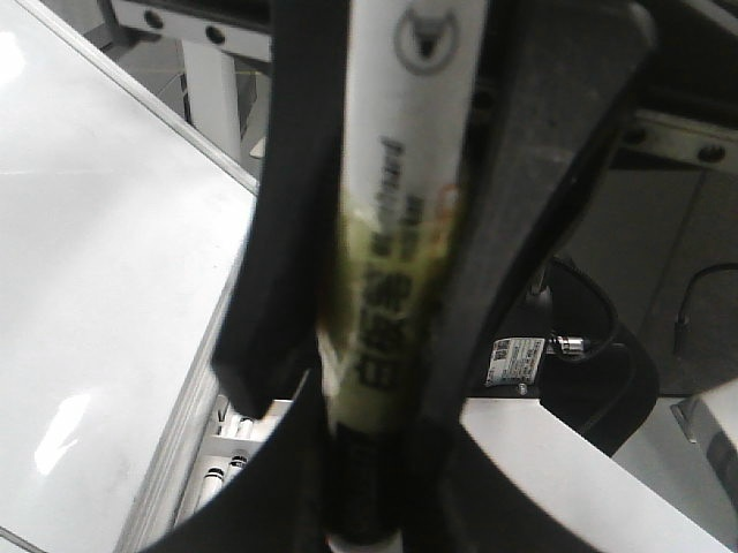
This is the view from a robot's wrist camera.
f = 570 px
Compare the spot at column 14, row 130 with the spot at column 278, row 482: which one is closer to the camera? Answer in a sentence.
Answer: Comparing the spot at column 14, row 130 with the spot at column 278, row 482, the nearer to the camera is the spot at column 278, row 482.
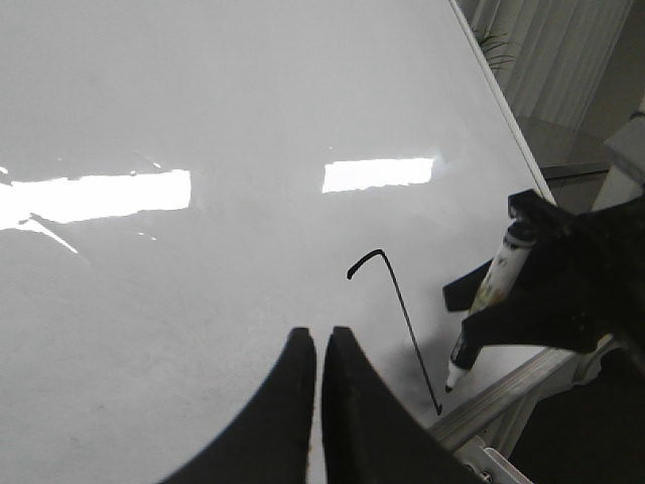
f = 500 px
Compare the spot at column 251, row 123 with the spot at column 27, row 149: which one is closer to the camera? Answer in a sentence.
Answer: Comparing the spot at column 251, row 123 with the spot at column 27, row 149, the nearer to the camera is the spot at column 27, row 149.
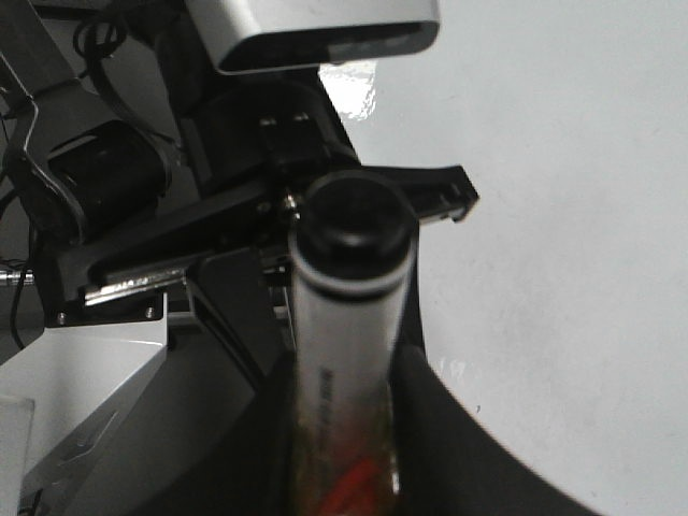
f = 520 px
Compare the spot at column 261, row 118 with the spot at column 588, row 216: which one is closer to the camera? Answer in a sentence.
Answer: Comparing the spot at column 261, row 118 with the spot at column 588, row 216, the nearer to the camera is the spot at column 261, row 118.
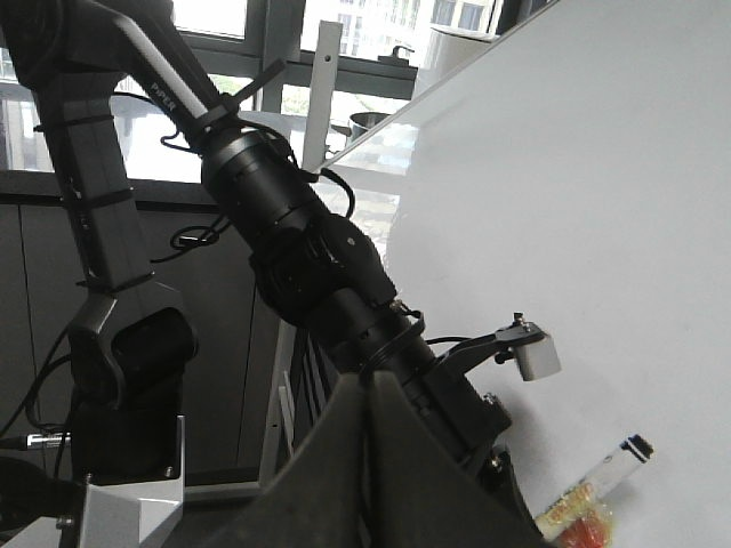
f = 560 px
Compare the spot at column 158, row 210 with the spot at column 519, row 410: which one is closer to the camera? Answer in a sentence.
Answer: Comparing the spot at column 158, row 210 with the spot at column 519, row 410, the nearer to the camera is the spot at column 519, row 410.
